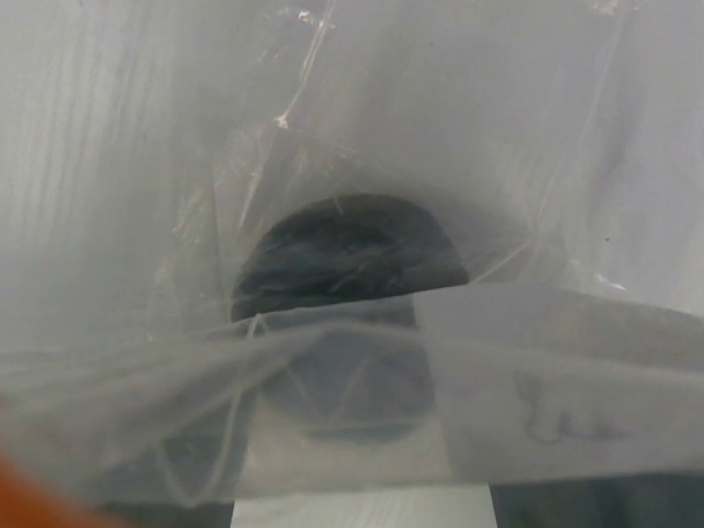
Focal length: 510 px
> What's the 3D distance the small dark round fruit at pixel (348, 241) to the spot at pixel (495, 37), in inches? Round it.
I'd say 3 in.
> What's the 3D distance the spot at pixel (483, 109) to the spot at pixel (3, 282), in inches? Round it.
I'd say 6 in.
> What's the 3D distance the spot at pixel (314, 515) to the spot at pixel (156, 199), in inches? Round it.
I'd say 5 in.
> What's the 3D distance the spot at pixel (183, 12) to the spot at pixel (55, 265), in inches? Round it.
I'd say 3 in.
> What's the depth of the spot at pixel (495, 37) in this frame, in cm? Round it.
That's 14 cm.
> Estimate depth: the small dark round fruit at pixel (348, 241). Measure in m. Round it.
That's 0.16 m.
